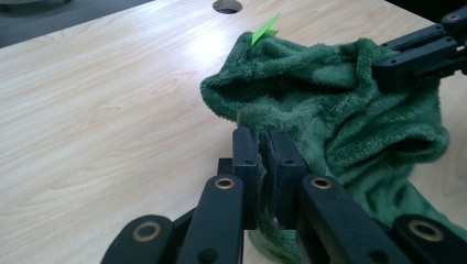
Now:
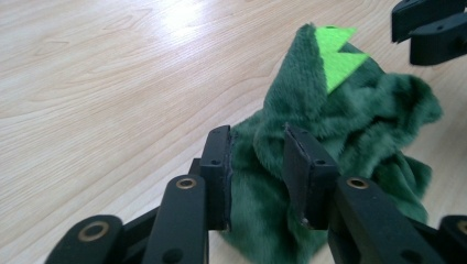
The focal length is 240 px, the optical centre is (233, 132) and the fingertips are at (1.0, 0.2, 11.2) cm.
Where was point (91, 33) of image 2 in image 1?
[140, 98]
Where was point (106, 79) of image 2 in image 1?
[153, 147]
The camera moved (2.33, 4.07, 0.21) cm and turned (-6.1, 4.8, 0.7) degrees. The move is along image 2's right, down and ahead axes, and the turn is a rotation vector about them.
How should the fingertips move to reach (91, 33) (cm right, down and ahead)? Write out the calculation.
Match in image 1: (140, 98)
Lens distortion: small
Corrected for the turn = (140, 98) rotated by (6.1, -4.8, -0.7) degrees = (113, 71)
Disparity in y = 71 − 33 = 38 px
Pixels from centre = 71 − 132 = -61 px
Depth = (focal length × move down − pixels from centre × move ahead) ÷ disparity = (240 × 4.07 − (-61) × 0.21) ÷ 38 = (976.8 − (-12.81)) ÷ 38 = 989.61 ÷ 38 = 26.0 cm
Right of the camera ≈ -15.5 cm
Down from the camera ≈ -10.9 cm
From the fingertips = (right, down, depth) − fingertips = (-15.5, -10.9, 26.0) − (1.0, 0.2, 11.2) = (-16.5, -11.1, 14.8) cm
Between the fingers? no
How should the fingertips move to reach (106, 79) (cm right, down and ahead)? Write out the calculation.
Match in image 1: (153, 147)
Lens distortion: small
Corrected for the turn = (153, 147) rotated by (6.1, -4.8, -0.7) degrees = (130, 123)
Disparity in y = 123 − 79 = 44 px
Pixels from centre = 123 − 132 = -9 px
Depth = (focal length × move down − pixels from centre × move ahead) ÷ disparity = (240 × 4.07 − (-9) × 0.21) ÷ 44 = (976.8 − (-1.89)) ÷ 44 = 978.69 ÷ 44 = 22.2 cm
Right of the camera ≈ -11.9 cm
Down from the camera ≈ -4.9 cm
From the fingertips = (right, down, depth) − fingertips = (-11.9, -4.9, 22.2) − (1.0, 0.2, 11.2) = (-12.9, -5.1, 11.0) cm
Between the fingers? no
